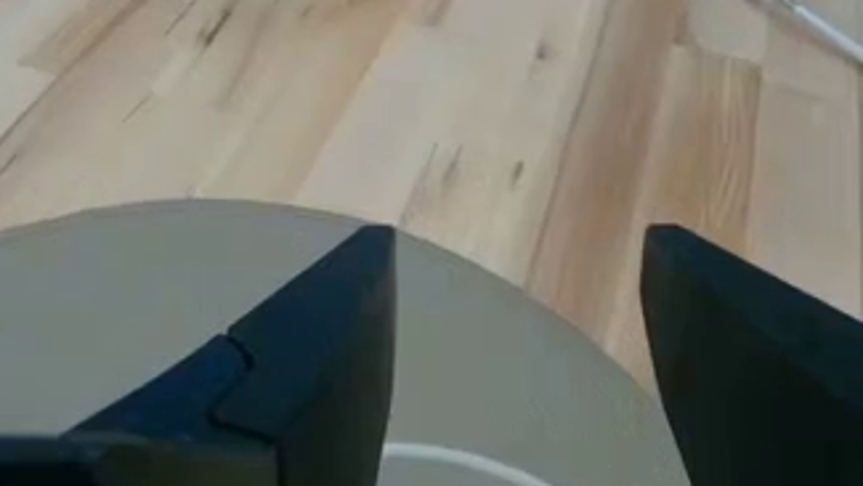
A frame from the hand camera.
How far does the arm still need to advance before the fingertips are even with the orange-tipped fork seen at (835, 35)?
12.5 inches
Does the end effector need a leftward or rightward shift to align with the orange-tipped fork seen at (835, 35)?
right
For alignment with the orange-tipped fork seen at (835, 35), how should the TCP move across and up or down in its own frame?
right: 7.1 inches, down: 2.0 inches
